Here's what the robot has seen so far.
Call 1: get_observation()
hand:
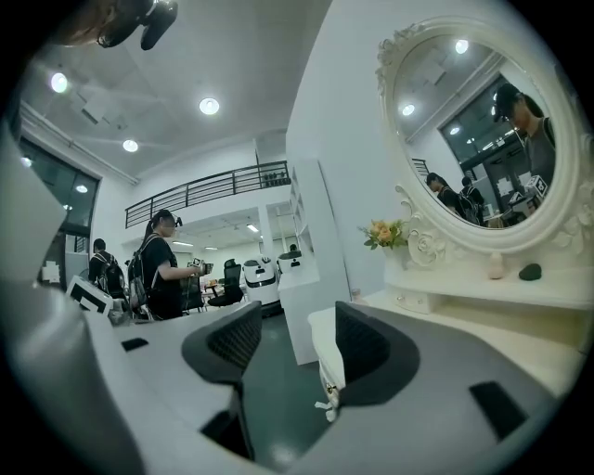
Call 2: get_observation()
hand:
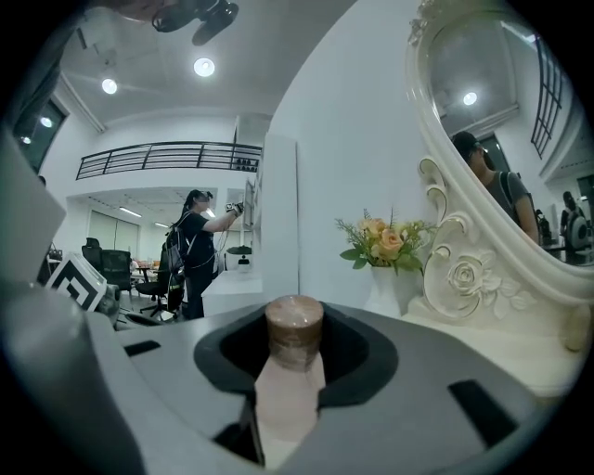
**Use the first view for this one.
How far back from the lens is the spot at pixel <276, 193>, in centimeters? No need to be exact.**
340 centimeters

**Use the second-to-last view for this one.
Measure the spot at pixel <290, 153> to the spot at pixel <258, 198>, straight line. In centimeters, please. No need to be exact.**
132 centimeters

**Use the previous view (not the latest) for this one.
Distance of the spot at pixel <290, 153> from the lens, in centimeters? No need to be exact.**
278 centimeters

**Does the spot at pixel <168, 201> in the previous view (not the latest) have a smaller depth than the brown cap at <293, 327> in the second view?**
no

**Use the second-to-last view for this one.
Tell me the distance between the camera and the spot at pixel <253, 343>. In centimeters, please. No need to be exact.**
8 centimeters

